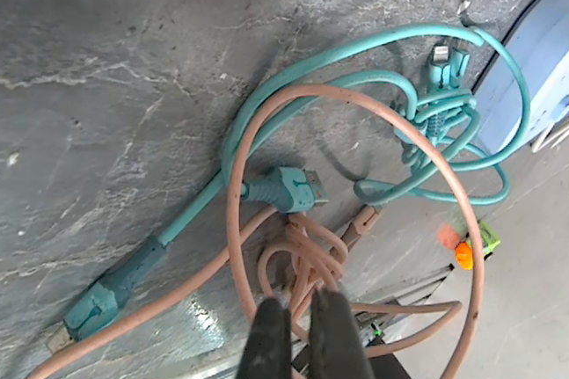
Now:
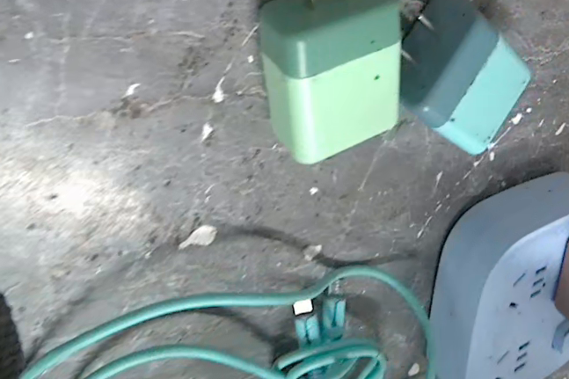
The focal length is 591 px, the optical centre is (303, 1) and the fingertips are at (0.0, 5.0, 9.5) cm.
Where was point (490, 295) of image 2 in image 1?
[563, 65]
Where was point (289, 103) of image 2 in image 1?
out of view
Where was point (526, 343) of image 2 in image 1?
[545, 110]
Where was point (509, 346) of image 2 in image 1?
[540, 111]
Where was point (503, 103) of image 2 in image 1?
out of view
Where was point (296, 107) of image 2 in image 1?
out of view
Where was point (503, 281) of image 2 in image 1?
out of view
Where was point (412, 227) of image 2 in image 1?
[513, 1]
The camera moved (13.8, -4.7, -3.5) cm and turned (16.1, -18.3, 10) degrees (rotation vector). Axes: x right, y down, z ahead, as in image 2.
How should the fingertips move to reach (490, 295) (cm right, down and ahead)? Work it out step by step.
Match in image 1: (563, 65)
Lens distortion: small
With the camera's turn undone = (563, 65) rotated by (-16.1, 18.3, -10) degrees = (897, 199)
Parallax in x = 897 - 490 = 407 px
Pixels from centre = 897 - 303 = 594 px
Depth = (focal length · move right - pixels from centre · move ahead) / parallax = (591 · 13.8 - 594 · (-3.5)) / 407 = (8155.8 - (-2079)) / 407 = 10234.8 / 407 = 25.1 cm
Right of the camera ≈ 7.9 cm
Down from the camera ≈ 11.7 cm
From the fingertips = (right, down, depth) - fingertips = (7.9, 11.7, 25.1) - (0.0, 5.0, 9.5) = (7.9, 6.7, 15.6) cm
Would closing now pinch that exact spot? no
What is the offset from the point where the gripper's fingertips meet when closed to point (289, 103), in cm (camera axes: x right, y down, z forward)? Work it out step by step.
Match in image 1: out of view, so can't triangulate
Depth by eye ≈ 18.1 cm
Right of the camera ≈ -0.4 cm
Down from the camera ≈ 2.9 cm
From the fingertips = (right, down, depth) - fingertips = (-0.4, 2.9, 18.1) - (0.0, 5.0, 9.5) = (-0.4, -2.1, 8.6) cm
Would closing now pinch that exact spot? no
